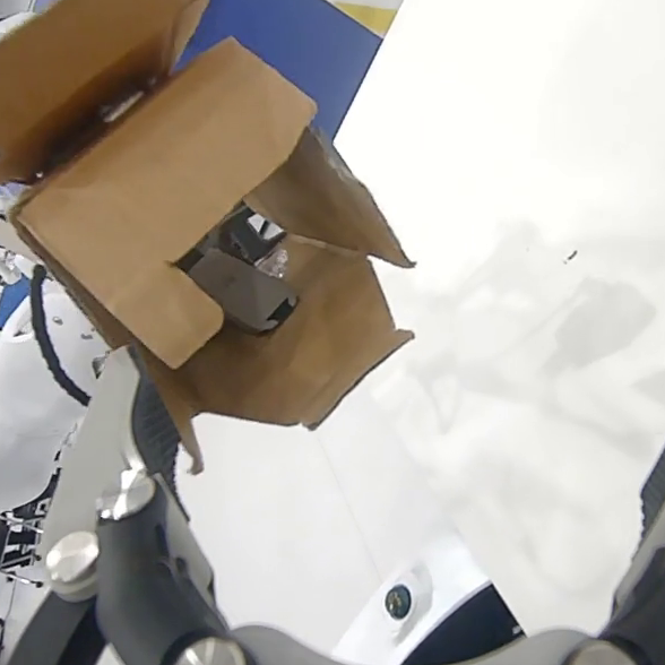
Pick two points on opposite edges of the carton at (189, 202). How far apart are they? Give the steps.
Real span ≈ 13.3 cm
Edges: (41, 15), (343, 396)
Apparent span = √((343 − 41)² + (396 − 15)²) = 486 px
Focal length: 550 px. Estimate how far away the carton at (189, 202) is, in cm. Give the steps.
Distance from the camera = focal length × real span / apparent span = 550 × 13.3 / 486 = 15.1 cm
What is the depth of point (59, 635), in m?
0.07
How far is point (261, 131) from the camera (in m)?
0.15
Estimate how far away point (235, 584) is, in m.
2.06
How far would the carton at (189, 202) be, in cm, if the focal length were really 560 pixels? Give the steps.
Distance from the camera = focal length × real span / apparent span = 560 × 13.3 / 486 = 15.3 cm
